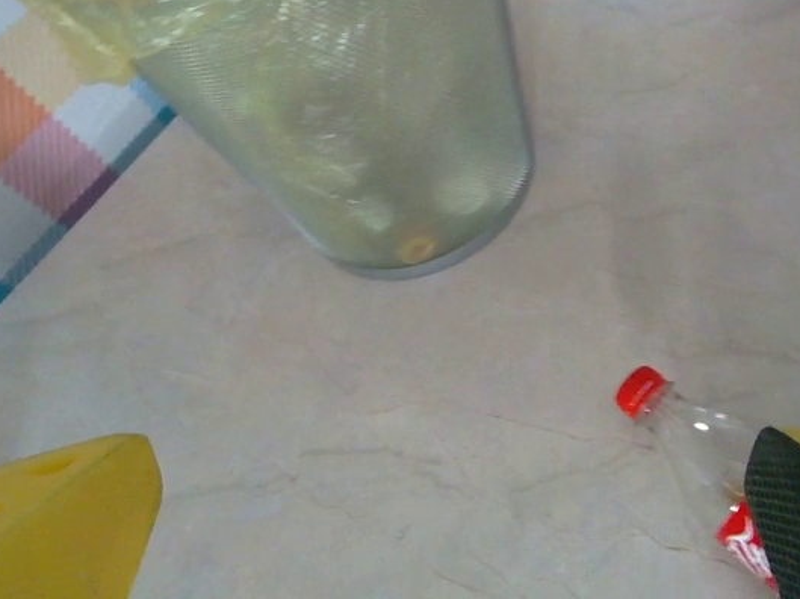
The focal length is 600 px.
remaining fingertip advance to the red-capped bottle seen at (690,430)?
7.7 in.
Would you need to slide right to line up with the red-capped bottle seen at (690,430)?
Yes.
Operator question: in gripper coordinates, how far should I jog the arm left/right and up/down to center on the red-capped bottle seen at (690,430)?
Right 5.6 in; down 7.2 in.
